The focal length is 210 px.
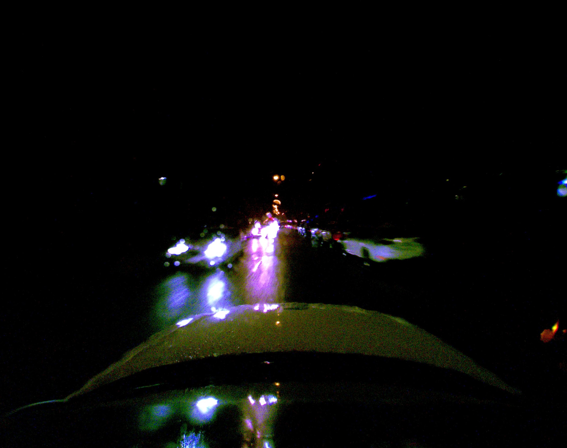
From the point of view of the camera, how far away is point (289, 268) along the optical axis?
7.20 meters

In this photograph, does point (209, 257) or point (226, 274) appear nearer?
point (226, 274)

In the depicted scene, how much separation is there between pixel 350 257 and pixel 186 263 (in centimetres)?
662

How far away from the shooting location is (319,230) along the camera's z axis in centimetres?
1857

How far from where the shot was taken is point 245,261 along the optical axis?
8.58m

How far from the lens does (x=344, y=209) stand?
138 ft

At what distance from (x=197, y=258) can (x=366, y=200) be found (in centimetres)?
3957

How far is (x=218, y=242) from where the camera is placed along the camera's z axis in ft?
26.3

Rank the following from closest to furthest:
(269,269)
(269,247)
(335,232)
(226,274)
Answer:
(226,274) → (269,269) → (335,232) → (269,247)

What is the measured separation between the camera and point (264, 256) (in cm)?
1004

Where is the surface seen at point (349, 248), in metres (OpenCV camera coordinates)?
(2.71, 1.12, 9.20)

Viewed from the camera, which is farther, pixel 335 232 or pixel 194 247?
pixel 335 232

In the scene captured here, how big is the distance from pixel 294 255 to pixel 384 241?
4.62m

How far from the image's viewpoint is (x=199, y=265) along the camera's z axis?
7528mm

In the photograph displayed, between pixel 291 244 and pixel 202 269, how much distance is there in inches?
351

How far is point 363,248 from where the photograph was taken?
299 inches

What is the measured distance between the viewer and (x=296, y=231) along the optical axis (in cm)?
3959

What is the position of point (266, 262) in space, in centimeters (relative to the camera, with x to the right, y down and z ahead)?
(-82, 153, 826)

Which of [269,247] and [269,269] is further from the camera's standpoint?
[269,247]

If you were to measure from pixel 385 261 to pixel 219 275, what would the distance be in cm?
570

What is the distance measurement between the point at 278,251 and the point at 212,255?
454cm

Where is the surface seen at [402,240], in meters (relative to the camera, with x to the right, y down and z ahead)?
(3.58, 0.56, 6.60)

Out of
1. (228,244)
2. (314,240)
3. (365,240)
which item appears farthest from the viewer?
(314,240)
